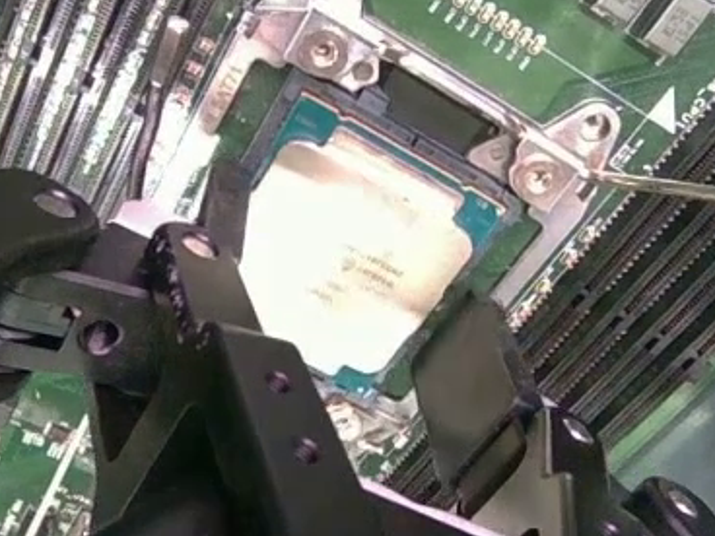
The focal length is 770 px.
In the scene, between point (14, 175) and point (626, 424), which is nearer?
point (14, 175)

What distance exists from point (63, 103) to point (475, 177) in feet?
0.262

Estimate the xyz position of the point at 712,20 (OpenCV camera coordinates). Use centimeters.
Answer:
(6.3, -4.4, 14.3)

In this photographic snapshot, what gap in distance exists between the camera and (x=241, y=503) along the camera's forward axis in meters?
0.072

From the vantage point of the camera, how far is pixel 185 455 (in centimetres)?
8.8

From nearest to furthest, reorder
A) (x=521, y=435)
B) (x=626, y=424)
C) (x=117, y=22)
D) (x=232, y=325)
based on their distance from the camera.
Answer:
(x=232, y=325) < (x=521, y=435) < (x=117, y=22) < (x=626, y=424)

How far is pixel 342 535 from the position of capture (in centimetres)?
6.9

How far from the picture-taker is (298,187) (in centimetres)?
14.8

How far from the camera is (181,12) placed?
13.8 cm

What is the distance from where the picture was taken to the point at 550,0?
0.461ft

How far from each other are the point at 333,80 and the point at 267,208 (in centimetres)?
2.7

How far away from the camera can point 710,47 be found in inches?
5.71

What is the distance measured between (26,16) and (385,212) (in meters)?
0.075

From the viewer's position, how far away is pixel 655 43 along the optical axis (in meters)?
0.138

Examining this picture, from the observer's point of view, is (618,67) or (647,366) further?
(647,366)

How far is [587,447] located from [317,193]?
67mm

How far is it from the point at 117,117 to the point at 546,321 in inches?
3.91

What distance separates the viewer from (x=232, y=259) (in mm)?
112

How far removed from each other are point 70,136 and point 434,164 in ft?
0.231

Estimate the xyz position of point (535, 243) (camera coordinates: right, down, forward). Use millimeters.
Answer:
(36, -5, 162)

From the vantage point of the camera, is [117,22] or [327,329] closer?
[117,22]

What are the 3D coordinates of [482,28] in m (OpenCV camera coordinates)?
(0.022, -0.043, 0.142)

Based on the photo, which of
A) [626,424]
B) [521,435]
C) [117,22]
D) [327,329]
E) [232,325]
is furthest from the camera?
[626,424]
